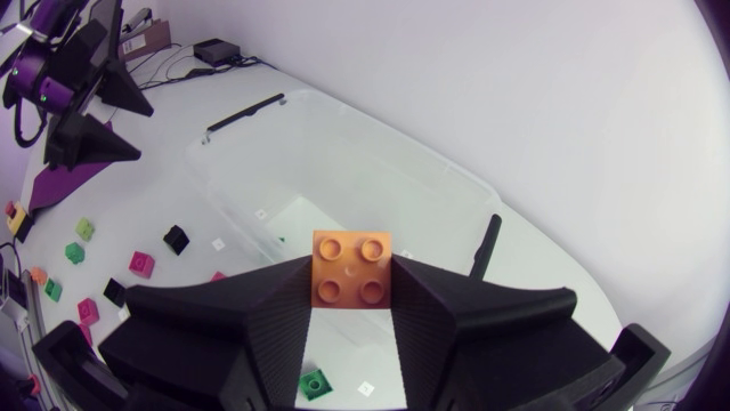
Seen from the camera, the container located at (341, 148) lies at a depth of 328 mm.
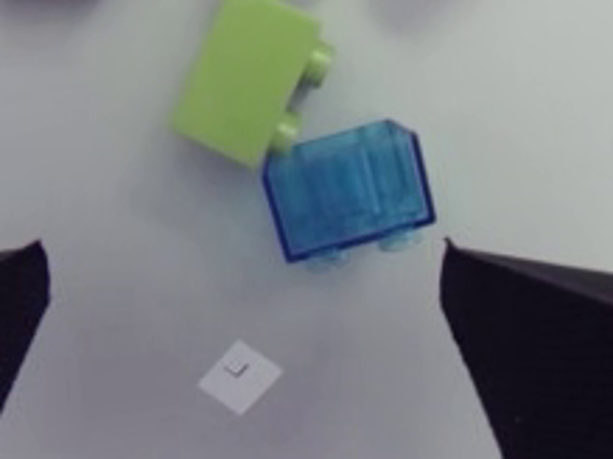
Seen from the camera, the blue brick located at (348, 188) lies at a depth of 124 mm.
